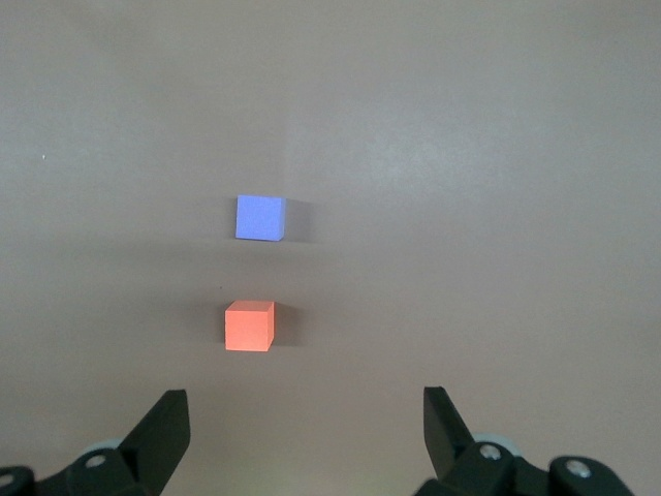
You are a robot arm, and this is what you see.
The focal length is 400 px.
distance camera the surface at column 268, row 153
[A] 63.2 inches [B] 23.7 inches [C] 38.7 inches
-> [B] 23.7 inches
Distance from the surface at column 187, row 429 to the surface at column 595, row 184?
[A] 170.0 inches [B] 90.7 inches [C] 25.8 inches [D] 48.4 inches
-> [C] 25.8 inches
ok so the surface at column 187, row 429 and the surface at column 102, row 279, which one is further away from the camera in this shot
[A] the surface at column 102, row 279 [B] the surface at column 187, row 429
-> [A] the surface at column 102, row 279
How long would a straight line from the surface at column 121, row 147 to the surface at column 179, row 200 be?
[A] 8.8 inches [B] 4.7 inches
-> [B] 4.7 inches
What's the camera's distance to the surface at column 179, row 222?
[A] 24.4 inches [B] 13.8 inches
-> [A] 24.4 inches
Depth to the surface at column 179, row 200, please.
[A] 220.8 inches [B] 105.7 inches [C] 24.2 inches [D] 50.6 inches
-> [C] 24.2 inches
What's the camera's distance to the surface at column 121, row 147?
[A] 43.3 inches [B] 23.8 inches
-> [B] 23.8 inches
